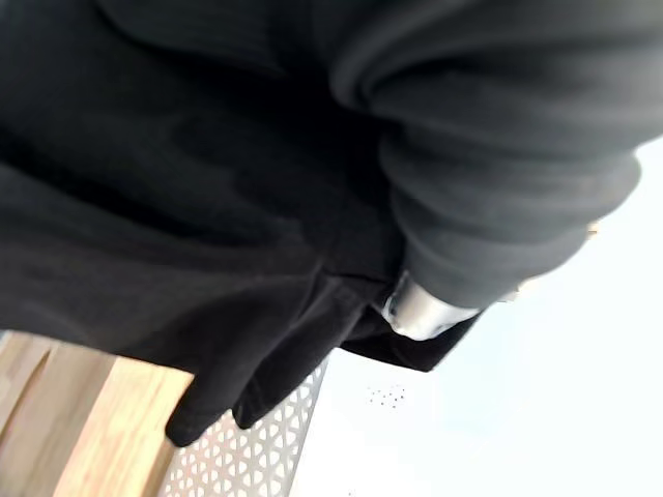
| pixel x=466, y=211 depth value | 0.065 m |
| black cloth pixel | x=208, y=186 |
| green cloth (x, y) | not in the image |
